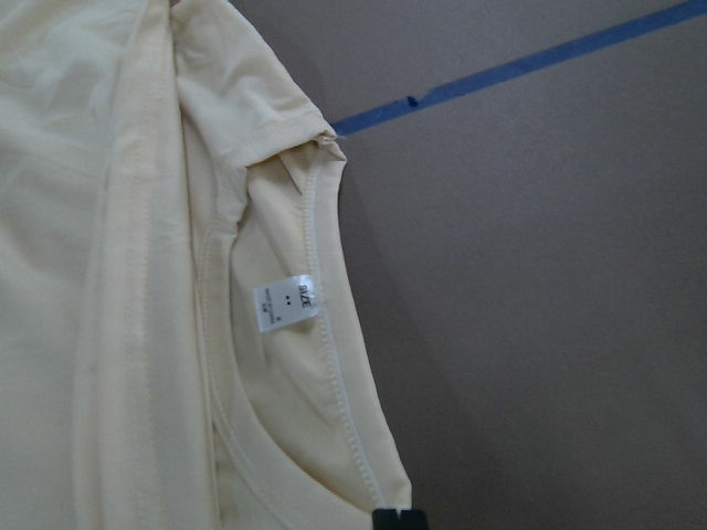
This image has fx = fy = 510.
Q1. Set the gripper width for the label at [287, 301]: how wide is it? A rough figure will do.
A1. Roughly 3 centimetres.

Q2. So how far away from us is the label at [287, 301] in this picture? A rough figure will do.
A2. Roughly 23 centimetres.

